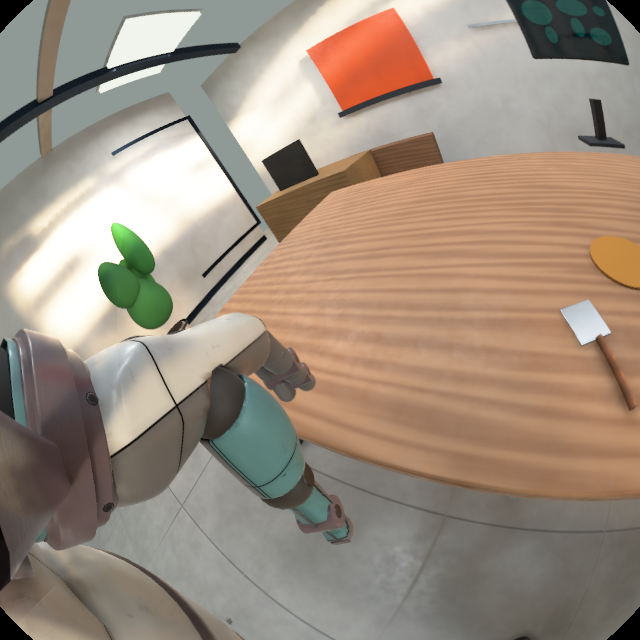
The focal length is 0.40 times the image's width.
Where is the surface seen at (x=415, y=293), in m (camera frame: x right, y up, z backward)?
(0.220, 0.061, -0.568)

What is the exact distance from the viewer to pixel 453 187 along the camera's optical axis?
0.877m

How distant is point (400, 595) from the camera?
527 millimetres

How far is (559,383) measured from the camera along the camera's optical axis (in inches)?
10.50

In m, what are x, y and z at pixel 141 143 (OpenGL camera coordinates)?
(-2.525, 2.497, -2.439)

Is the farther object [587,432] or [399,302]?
[399,302]

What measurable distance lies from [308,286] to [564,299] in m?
0.707

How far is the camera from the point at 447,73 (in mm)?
1789

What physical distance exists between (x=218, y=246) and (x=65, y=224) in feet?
7.629

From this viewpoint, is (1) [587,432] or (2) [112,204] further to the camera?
(2) [112,204]

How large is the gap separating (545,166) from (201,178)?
13.548 ft

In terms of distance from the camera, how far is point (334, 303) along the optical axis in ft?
2.269

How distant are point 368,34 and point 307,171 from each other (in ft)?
6.928

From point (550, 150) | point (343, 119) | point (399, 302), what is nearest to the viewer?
point (399, 302)

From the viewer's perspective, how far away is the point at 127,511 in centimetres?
133.6

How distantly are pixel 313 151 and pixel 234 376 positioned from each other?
14.263ft

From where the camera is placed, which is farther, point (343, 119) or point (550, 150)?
point (343, 119)

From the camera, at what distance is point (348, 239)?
0.943m

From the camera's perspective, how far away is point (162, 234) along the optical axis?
2.943 metres

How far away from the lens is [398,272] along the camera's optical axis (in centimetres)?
65.4

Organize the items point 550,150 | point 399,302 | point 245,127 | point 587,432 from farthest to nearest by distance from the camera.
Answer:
point 245,127, point 550,150, point 399,302, point 587,432

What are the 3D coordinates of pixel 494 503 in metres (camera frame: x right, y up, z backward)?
(0.650, -0.683, -0.636)

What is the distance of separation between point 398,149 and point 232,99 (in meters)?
3.064
